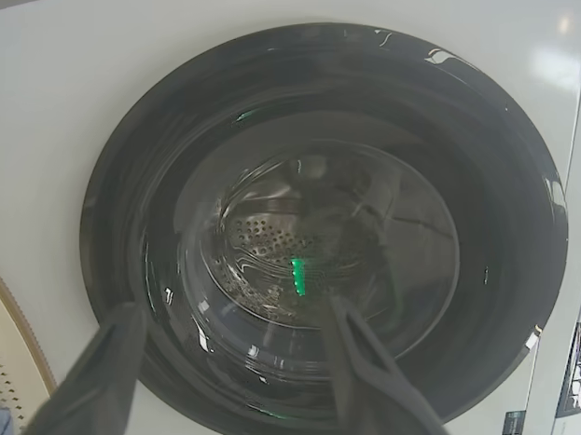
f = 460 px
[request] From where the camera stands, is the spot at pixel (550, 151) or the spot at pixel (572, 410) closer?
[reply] the spot at pixel (550, 151)
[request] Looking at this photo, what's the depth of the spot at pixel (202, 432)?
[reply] around 59.8 cm
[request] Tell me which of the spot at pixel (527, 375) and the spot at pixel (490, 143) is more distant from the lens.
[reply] the spot at pixel (527, 375)
